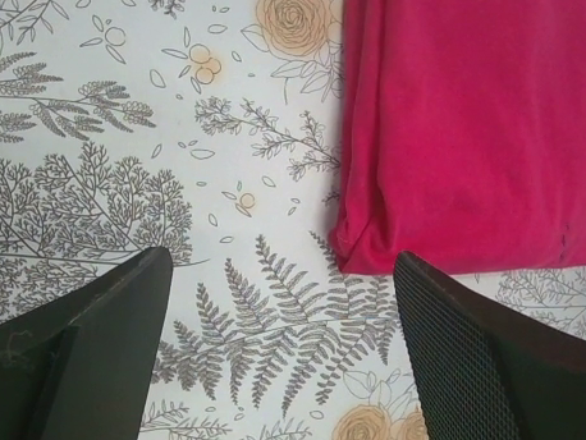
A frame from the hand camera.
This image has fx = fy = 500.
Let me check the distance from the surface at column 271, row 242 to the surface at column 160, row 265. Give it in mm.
116 millimetres
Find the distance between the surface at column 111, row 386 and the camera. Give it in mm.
103 millimetres
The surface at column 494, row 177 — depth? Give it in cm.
26.4 centimetres
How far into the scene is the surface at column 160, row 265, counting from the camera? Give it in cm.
14.1 centimetres
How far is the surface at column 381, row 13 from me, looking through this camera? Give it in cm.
23.6 centimetres
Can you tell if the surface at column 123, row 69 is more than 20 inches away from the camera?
no
